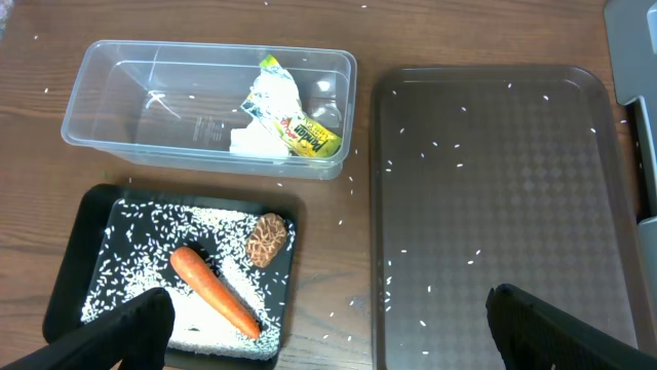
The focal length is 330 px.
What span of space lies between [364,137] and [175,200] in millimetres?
260

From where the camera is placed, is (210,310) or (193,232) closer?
(210,310)

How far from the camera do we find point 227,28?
0.498 metres

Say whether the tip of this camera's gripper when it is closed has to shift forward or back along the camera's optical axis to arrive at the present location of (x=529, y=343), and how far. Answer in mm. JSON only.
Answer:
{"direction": "back", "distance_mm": 19}

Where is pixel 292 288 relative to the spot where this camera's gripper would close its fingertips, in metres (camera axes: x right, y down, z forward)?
(-0.046, 0.089, 0.300)

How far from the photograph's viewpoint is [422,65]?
18.09 inches

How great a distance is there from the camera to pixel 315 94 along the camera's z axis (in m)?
0.444

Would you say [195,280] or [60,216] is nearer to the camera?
[195,280]

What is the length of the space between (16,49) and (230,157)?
0.455 m

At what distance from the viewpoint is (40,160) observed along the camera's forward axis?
1.510 feet

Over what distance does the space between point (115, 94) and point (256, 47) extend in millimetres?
200

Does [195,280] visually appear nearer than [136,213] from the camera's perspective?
Yes

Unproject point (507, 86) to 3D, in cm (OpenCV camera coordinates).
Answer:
(23.3, -13.0, 43.8)

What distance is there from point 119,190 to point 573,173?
0.572 m

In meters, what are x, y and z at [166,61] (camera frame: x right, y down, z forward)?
(-0.204, -0.154, 0.411)

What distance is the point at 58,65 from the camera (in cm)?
50.1

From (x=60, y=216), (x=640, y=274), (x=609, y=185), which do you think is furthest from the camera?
(x=60, y=216)

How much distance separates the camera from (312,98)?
0.448 m

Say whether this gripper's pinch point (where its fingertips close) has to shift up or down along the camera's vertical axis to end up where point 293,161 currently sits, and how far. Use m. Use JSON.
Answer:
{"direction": "up", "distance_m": 0.057}

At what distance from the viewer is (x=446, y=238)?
39.5cm

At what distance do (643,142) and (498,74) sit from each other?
0.603ft

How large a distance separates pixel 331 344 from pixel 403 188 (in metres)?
0.202

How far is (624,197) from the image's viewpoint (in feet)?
1.276

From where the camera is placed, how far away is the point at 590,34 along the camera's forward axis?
45.5 cm

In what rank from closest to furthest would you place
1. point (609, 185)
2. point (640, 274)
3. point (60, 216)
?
point (640, 274) < point (609, 185) < point (60, 216)

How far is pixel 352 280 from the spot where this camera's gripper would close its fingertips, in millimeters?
309

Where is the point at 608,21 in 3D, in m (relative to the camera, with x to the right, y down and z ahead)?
(0.382, -0.226, 0.455)
